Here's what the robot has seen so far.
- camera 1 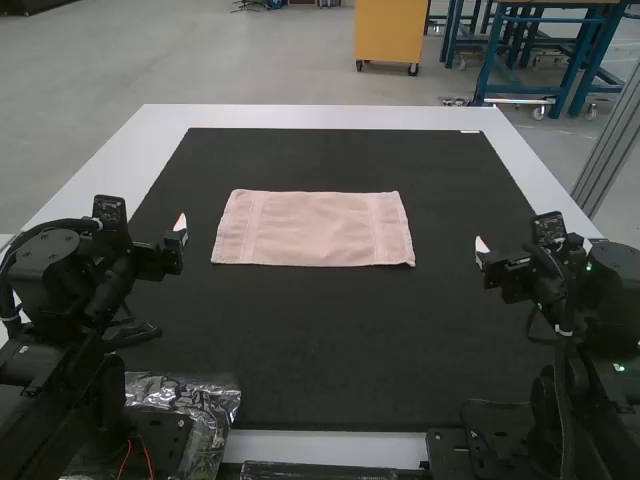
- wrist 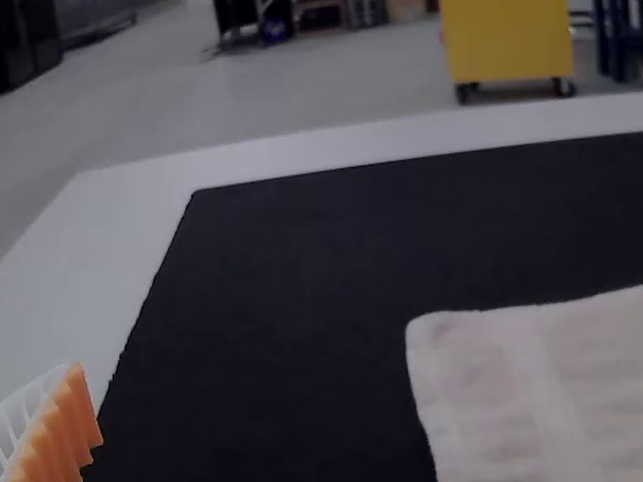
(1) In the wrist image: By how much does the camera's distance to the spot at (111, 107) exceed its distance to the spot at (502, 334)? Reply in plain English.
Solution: Approximately 5489 mm.
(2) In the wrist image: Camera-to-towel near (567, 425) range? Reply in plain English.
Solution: It's 402 mm away.
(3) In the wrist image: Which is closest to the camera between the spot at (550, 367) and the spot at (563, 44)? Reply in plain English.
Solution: The spot at (550, 367).
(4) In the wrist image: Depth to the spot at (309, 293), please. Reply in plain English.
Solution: Depth: 617 mm.
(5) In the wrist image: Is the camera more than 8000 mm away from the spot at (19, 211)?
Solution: No
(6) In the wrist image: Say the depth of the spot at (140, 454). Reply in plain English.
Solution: About 451 mm from the camera.
